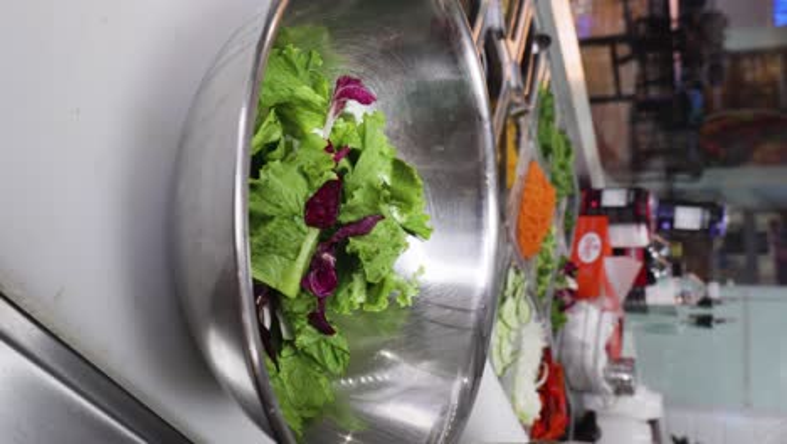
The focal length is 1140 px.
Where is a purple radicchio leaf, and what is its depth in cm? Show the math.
Position in the image: (328, 269)
Edge pixels: (310, 322), (364, 217)
Span in the image = sqrt((364 - 310)^2 + (322 - 217)^2) = 118 px
Actual span: about 8.0 cm
Distance from the camera = focal length * actual span / span in the image = 1140 * 8.0 / 118 = 77.3 cm
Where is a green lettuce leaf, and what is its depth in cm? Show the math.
Position in the image: (296, 89)
Edge pixels: (286, 46), (305, 135)
Span in the image = sqrt((305 - 286)^2 + (135 - 46)^2) = 91 px
Actual span: about 6.3 cm
Distance from the camera = focal length * actual span / span in the image = 1140 * 6.3 / 91 = 78.9 cm
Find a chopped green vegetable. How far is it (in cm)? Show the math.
Position in the image: (320, 236)
Edge pixels: (320, 27), (340, 421)
Span in the image = sqrt((340 - 320)^2 + (421 - 27)^2) = 395 px
Actual span: about 27.5 cm
Distance from the camera = focal length * actual span / span in the image = 1140 * 27.5 / 395 = 79.4 cm
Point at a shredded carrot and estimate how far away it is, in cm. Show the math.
Position in the image: (535, 211)
Edge pixels: (528, 258), (540, 167)
Span in the image = sqrt((540 - 528)^2 + (258 - 167)^2) = 92 px
Actual span: about 13.7 cm
Distance from the camera = focal length * actual span / span in the image = 1140 * 13.7 / 92 = 169.8 cm
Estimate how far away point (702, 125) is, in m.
2.291
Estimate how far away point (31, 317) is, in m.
0.684
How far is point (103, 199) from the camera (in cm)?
72.8
